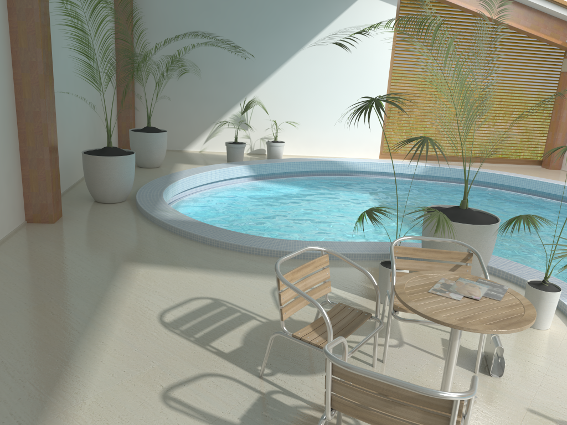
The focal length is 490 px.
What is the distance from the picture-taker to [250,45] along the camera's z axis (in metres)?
10.2

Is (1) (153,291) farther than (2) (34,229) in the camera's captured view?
No

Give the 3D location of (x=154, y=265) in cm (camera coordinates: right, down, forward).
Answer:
(-119, 49, 453)

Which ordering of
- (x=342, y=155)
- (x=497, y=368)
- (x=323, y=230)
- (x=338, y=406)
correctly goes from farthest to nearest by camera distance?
(x=342, y=155) → (x=323, y=230) → (x=497, y=368) → (x=338, y=406)

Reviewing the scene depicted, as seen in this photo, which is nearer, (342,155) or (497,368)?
(497,368)

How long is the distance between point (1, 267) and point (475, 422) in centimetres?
392

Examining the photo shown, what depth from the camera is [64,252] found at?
4.70 metres

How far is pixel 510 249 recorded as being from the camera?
643cm

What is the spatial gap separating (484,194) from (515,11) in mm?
4061

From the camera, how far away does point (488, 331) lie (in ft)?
7.33

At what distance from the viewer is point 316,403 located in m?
2.78

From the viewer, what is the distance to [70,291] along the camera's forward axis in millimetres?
3917

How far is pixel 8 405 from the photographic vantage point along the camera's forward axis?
260 centimetres

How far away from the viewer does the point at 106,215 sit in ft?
19.4

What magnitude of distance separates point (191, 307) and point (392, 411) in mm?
2178

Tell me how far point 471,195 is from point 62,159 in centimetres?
720

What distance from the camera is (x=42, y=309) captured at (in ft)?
11.9

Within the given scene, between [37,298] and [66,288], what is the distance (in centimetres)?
24

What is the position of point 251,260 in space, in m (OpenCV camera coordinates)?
(-0.32, 0.47, 4.81)

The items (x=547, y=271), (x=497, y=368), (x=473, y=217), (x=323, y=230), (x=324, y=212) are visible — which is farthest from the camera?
(x=324, y=212)

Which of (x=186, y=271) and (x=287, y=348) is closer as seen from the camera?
(x=287, y=348)

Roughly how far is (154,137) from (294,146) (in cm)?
349

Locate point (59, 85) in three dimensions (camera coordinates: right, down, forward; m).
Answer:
(-2.94, -1.67, 6.45)
